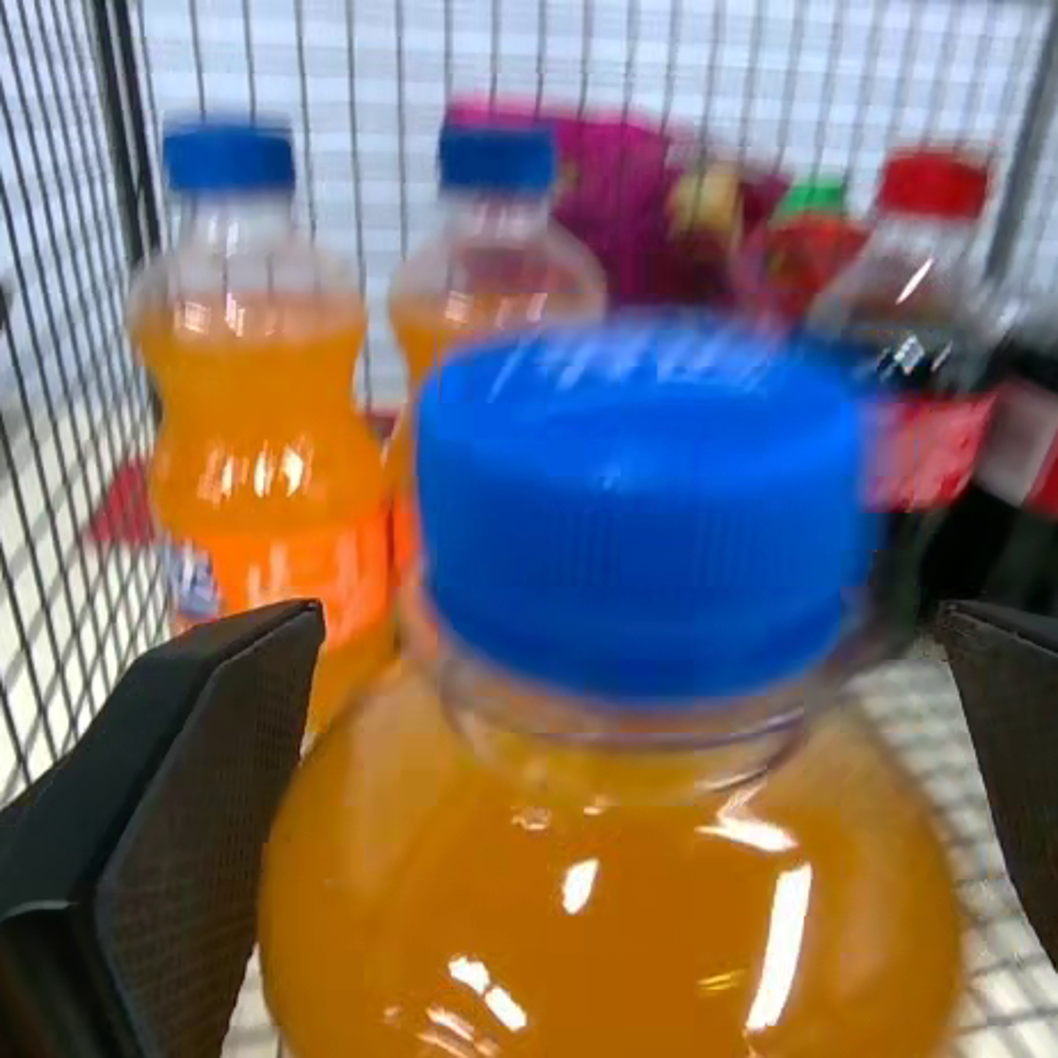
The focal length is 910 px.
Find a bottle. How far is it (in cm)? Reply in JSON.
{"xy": [269, 498], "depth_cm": 22.3}
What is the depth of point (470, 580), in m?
0.063
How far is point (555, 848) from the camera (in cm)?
6.9
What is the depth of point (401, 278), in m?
0.236
